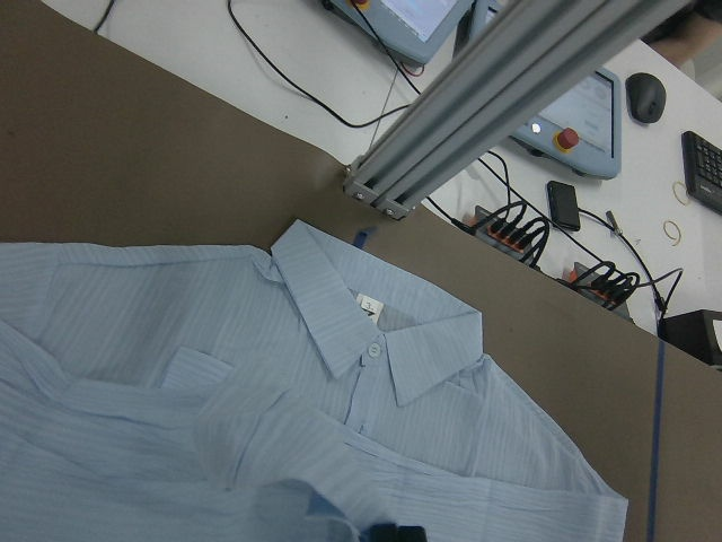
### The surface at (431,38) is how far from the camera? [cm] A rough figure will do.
72 cm.

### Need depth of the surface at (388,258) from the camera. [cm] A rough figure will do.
49 cm.

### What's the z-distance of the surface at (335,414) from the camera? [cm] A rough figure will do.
42 cm.

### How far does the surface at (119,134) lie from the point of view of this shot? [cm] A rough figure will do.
41 cm.

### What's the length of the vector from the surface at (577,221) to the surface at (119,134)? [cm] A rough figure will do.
61 cm.

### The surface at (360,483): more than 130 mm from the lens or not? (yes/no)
Yes.

